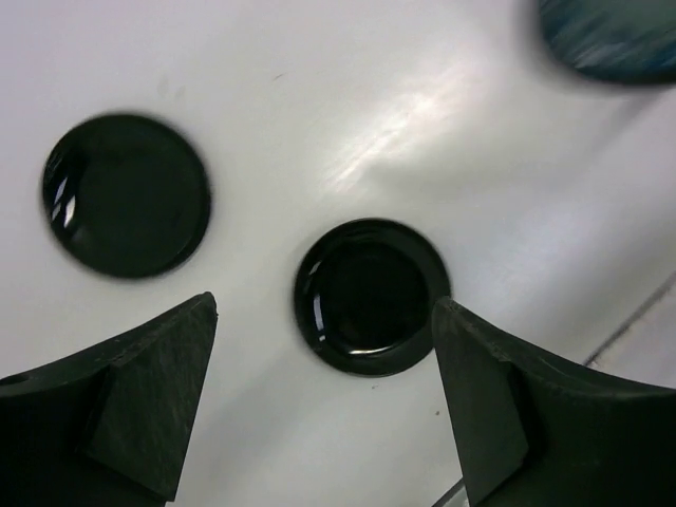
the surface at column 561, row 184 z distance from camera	41 centimetres.
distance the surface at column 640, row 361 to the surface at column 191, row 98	52 centimetres.
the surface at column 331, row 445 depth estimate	41 centimetres.
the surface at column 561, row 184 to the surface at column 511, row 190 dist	5 centimetres.
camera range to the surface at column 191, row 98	38 centimetres.
